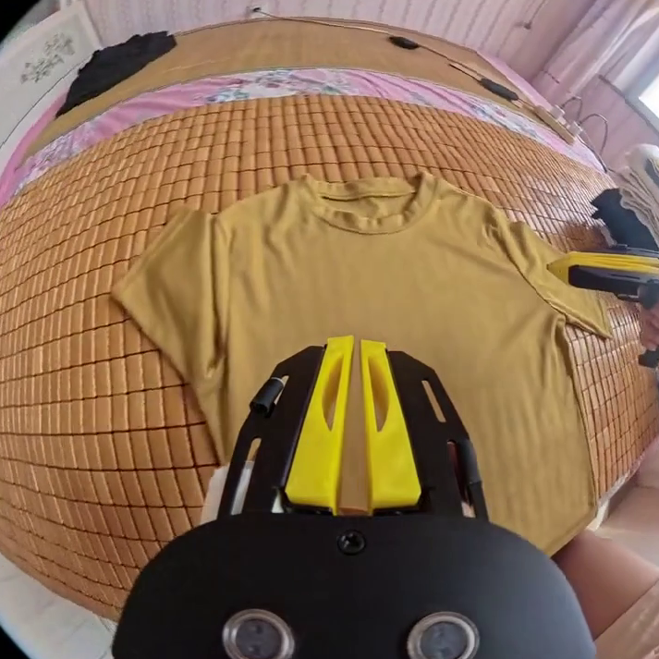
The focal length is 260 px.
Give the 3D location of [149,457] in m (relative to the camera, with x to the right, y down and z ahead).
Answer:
(-0.188, 0.126, 0.212)

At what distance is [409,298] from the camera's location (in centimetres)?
28.6

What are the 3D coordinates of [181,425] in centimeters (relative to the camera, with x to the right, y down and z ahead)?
(-14.8, 9.2, 22.6)

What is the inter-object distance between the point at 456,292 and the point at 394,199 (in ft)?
0.502

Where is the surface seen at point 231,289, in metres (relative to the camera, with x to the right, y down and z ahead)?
(-0.106, -0.042, 0.270)

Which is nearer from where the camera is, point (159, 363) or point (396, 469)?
point (396, 469)

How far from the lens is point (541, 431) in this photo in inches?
9.73

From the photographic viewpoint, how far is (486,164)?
0.388m

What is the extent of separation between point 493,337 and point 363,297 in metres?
0.170

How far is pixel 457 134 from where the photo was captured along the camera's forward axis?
41.0 cm

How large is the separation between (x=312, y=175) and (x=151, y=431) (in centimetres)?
36.7

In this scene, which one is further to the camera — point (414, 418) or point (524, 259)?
point (524, 259)

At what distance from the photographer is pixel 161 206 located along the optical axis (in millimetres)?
292

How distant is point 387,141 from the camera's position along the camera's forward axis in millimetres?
368

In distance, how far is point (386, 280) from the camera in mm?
290

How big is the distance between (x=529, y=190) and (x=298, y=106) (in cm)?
48.6

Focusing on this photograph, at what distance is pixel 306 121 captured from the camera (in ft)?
1.206

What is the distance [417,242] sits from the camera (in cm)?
30.9

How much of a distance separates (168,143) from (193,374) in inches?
15.52

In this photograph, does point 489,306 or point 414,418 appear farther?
point 489,306

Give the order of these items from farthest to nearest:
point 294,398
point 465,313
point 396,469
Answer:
point 465,313
point 294,398
point 396,469

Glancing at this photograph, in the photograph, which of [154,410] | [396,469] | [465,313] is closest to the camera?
[396,469]

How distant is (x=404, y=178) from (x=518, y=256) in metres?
0.215
